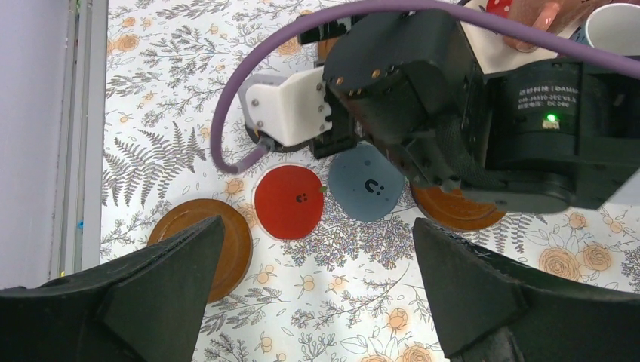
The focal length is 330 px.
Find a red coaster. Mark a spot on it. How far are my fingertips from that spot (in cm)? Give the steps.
Where the fingertips would meet: pixel (316, 225), depth ≈ 14.9 cm
Red coaster: pixel (290, 195), depth ≈ 36.0 cm
Ahead = object depth - fingertip depth = 36.0 - 14.9 = 21.1 cm
Right of the fingertips ≈ -3.3 cm
Down from the fingertips ≈ -0.6 cm
Total distance = √(ahead² + right² + down²) = √(21.1² + (-3.3)² + (-0.6)²) = 21.4 cm
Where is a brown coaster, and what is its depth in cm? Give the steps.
Pixel: (463, 215)
Edges: (411, 191), (491, 224)
Span in pixels = √((491 - 411)² + (224 - 191)²) = 87 px
Physical span ≈ 8.9 cm
Distance from the camera = focal length · physical span / span in pixels = 330 · 8.9 / 87 = 33.8 cm
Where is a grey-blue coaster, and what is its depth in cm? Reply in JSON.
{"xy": [365, 181], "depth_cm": 36.3}
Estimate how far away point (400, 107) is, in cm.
17.6
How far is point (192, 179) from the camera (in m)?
0.371
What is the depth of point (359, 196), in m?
0.357
